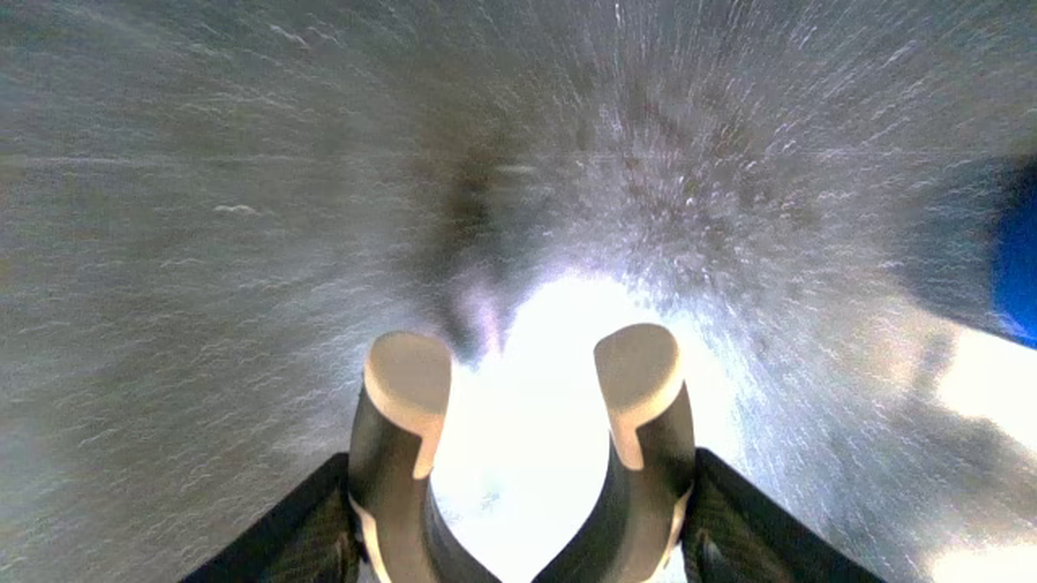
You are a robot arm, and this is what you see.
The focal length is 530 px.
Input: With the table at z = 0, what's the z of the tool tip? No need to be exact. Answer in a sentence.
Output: To bring its tips level with the table, the hand must descend 12 centimetres.
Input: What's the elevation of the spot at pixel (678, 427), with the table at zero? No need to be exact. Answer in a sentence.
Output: The spot at pixel (678, 427) is 13 centimetres above the table.
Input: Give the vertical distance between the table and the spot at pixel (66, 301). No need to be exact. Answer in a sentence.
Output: Measured up from the table, the spot at pixel (66, 301) is at 0 centimetres.
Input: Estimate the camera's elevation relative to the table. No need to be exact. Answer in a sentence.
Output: The lens's height over the table is 21 centimetres.
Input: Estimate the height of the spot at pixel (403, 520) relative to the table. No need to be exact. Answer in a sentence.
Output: Relative to the table, the height of the spot at pixel (403, 520) is 13 centimetres.
